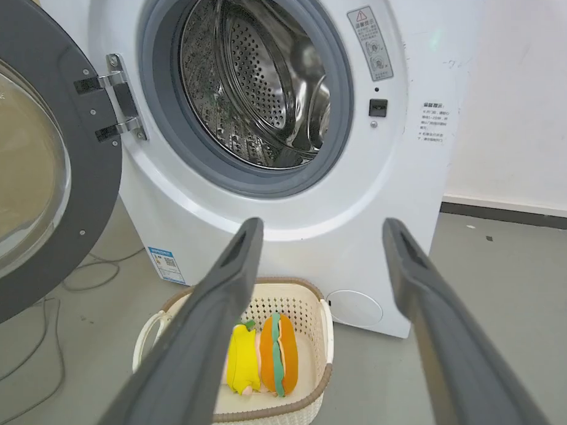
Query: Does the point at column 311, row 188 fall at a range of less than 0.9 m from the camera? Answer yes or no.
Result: Yes
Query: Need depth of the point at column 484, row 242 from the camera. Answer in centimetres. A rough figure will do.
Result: Around 82 cm
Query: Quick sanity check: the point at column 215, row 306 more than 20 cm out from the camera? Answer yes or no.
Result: No
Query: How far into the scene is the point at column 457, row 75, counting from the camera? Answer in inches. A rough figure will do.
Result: Around 12 in
